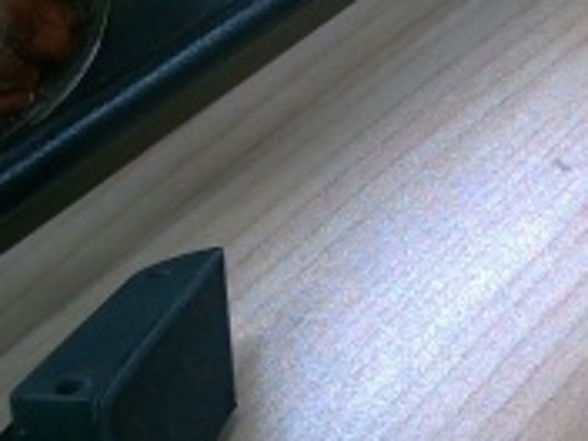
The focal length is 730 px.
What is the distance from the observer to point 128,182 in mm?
129

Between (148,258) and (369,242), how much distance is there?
0.035m

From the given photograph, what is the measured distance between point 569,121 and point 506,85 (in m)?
0.014

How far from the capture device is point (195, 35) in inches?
4.63

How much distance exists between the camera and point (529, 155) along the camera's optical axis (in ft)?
0.392

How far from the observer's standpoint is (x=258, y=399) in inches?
4.16

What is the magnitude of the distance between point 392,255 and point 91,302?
0.047m

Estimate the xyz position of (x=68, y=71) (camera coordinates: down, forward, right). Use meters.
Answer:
(-0.023, 0.121, -0.034)

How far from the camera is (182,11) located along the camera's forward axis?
131mm

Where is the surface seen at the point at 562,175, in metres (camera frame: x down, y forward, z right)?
(-0.008, 0.116, 0.045)

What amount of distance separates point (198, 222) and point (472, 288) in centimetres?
4.6

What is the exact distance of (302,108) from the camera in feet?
0.434

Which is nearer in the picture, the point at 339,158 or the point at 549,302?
the point at 549,302

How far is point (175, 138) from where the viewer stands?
133 mm

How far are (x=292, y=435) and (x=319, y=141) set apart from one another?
0.167ft

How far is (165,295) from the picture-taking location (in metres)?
0.081

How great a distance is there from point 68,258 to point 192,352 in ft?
0.160

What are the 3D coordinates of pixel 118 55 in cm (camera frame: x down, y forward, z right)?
(-2.7, 12.7, -2.8)

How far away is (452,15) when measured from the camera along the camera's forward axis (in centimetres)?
13.9

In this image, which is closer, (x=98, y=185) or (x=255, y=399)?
(x=255, y=399)

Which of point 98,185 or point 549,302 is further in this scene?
point 98,185
